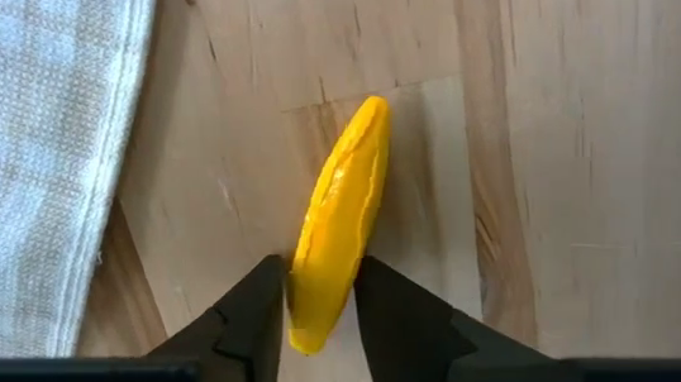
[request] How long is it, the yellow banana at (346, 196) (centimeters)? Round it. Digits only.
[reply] 6
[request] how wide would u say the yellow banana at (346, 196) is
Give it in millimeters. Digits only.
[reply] 15
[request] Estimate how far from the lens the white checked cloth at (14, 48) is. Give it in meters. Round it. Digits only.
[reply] 0.09
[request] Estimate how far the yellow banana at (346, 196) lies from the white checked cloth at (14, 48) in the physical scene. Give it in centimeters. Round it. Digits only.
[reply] 8
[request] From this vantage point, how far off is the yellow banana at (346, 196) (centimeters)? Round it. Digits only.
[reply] 9
